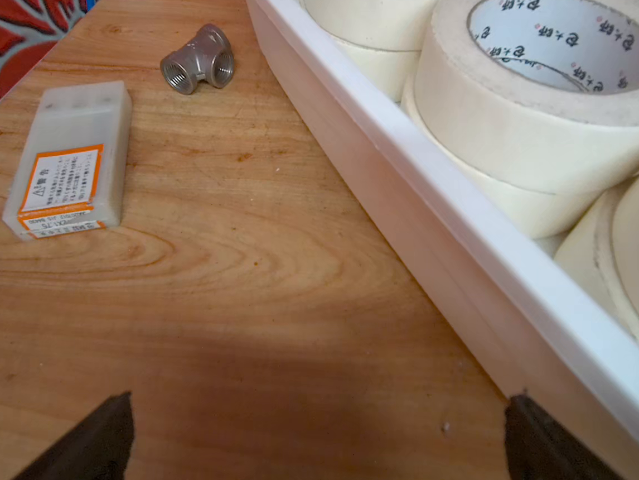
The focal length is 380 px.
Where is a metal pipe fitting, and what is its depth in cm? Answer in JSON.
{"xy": [201, 61], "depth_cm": 24.6}
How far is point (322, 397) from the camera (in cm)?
14.8
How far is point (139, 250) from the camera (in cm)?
18.8
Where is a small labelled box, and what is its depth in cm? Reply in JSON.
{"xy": [67, 188], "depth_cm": 18.8}
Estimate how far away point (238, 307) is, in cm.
17.0
